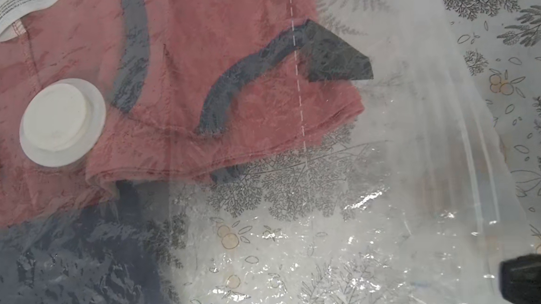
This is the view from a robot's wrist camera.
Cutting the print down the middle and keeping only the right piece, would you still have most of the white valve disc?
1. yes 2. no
2
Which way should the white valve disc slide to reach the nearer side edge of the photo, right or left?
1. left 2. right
1
